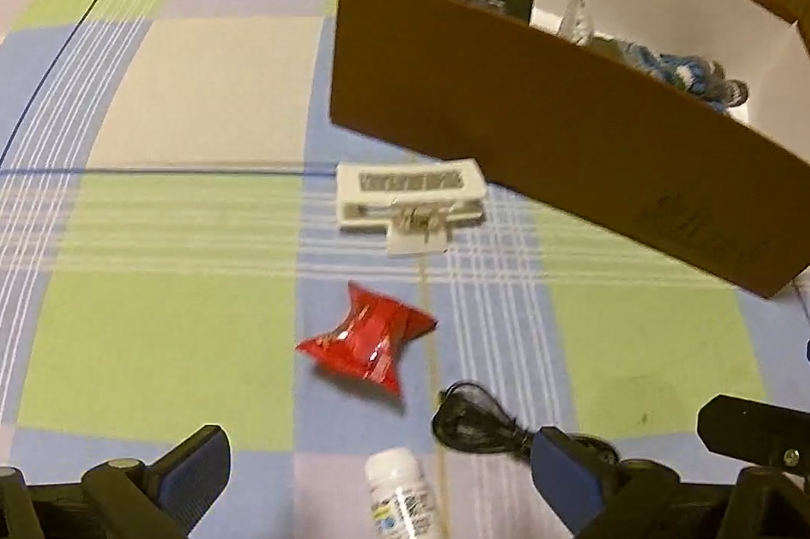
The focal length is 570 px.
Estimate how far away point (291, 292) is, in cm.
30.4
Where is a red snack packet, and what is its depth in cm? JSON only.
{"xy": [365, 347], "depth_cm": 25.7}
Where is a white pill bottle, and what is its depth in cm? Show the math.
Position in the image: (403, 509)
Edge pixels: (371, 511), (432, 494)
Size in the image = √((432 - 371)² + (511 - 494)²) = 63 px
Actual size ≈ 2.7 cm
Distance from the camera = focal length · actual size / size in the image = 570 · 2.7 / 63 = 24.4 cm
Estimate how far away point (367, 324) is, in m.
0.261
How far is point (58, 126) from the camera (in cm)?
34.3
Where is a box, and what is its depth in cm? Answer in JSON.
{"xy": [563, 124], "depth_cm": 29.9}
